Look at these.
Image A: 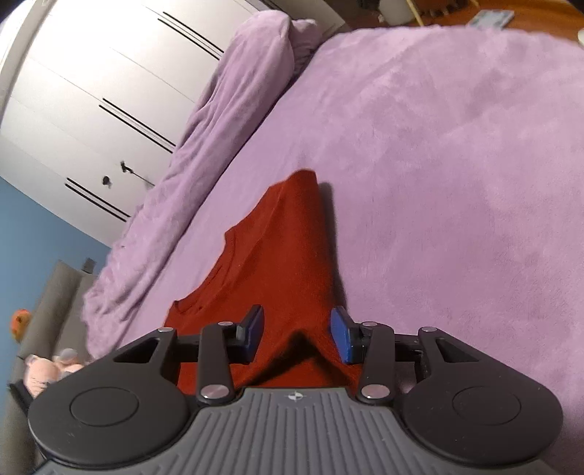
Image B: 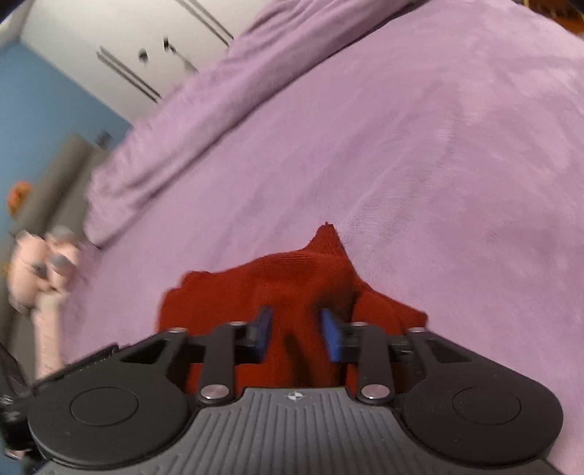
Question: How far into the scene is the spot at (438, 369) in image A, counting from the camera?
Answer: 0.061m

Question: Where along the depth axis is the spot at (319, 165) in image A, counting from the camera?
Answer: 0.297m

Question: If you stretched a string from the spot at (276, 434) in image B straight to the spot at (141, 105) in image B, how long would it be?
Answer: 2.585m

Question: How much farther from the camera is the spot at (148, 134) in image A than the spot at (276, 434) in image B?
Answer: 1.713m

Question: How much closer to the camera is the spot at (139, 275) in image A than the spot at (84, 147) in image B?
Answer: 0.611m

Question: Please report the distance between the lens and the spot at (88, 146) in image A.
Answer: 1.642m

